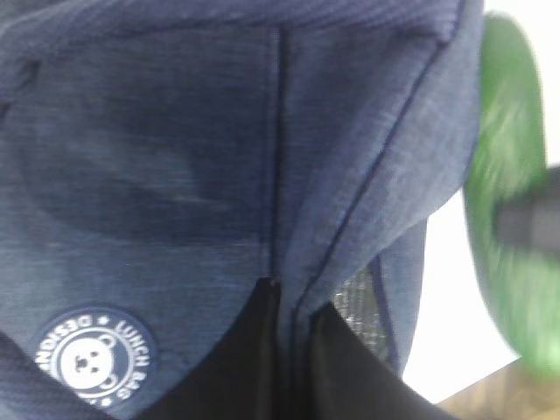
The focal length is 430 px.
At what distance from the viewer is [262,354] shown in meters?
0.080

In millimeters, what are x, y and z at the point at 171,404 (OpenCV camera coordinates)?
(-16, 31, 65)

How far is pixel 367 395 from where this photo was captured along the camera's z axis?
67mm

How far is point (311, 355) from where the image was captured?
8.1cm

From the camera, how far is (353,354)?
8.0 centimetres

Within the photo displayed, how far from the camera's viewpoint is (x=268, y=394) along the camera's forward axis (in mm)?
69

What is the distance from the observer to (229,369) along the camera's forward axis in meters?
0.075

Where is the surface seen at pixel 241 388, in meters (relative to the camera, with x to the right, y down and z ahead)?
(-0.006, 0.031, 0.069)

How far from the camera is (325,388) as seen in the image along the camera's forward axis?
0.069 metres

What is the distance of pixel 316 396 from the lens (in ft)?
0.223

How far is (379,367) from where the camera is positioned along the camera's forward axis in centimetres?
7.6
